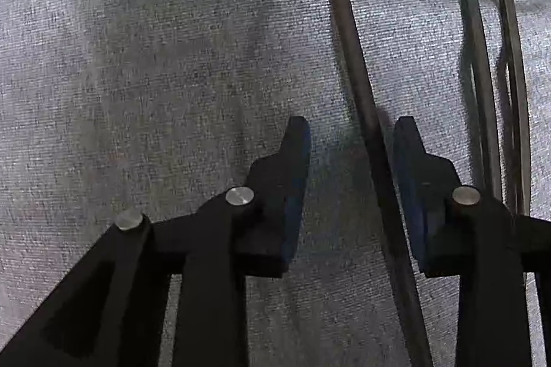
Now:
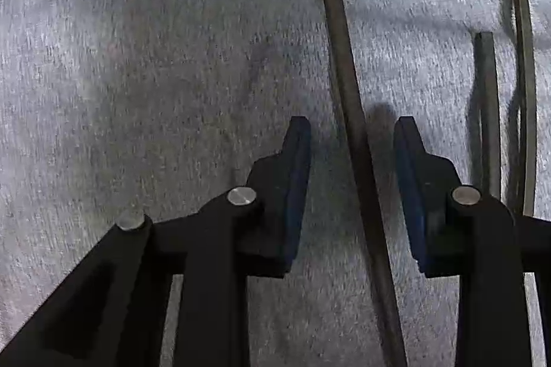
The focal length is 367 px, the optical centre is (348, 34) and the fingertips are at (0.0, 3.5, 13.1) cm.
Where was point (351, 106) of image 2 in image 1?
[353, 53]
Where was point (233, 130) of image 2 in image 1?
[240, 84]
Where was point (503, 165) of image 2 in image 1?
[498, 118]
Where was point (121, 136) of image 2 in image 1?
[127, 96]
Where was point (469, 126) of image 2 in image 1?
[462, 80]
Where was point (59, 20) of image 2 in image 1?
out of view
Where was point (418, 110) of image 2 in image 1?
[413, 65]
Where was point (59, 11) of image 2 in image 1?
out of view
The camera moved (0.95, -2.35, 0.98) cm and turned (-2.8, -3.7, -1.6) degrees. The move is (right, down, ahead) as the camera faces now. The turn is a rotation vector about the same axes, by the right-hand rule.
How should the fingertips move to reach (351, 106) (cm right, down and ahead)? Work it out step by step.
Same point in image 1: (353, 53)
Lens distortion: small
Without the rotation = (353, 53) rotated by (2.8, 3.7, 1.6) degrees = (376, 36)
Disparity in y = 36 - 106 = -70 px
Pixels from centre = 36 - 34 = 2 px
Depth = (focal length * move down - pixels from centre * move ahead) / disparity = (367 * (-2.35) - 2 * 0.98) / (-70) = (-862.45 - 1.96) / (-70) = -864.41 / (-70) = 12.3 cm
Right of the camera = (x - centre x) * depth / focal length = (351 - 348) * 12.3 / 367 = 0.1 cm
Down from the camera = (y - centre y) * depth / focal length = (106 - 34) * 12.3 / 367 = 2.4 cm
From the fingertips = (right, down, depth) - fingertips = (0.1, 2.4, 12.3) - (0.0, 3.5, 13.1) = (0.1, -1.1, -0.8) cm
Between the fingers? maybe
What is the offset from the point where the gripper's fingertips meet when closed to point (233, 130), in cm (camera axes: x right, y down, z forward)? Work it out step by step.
Same point in image 1: (240, 84)
Lens distortion: small
Without the rotation = (240, 84) rotated by (2.8, 3.7, 1.6) degrees = (265, 63)
Disparity in y = 63 - 130 = -67 px
Pixels from centre = 63 - 34 = 29 px
Depth = (focal length * move down - pixels from centre * move ahead) / disparity = (367 * (-2.35) - 29 * 0.98) / (-67) = (-862.45 - 28.42) / (-67) = -890.87 / (-67) = 13.3 cm
Right of the camera ~ -4.4 cm
Down from the camera ~ 3.7 cm
From the fingertips = (right, down, depth) - fingertips = (-4.4, 3.7, 13.3) - (0.0, 3.5, 13.1) = (-4.4, 0.2, 0.2) cm
Between the fingers? maybe
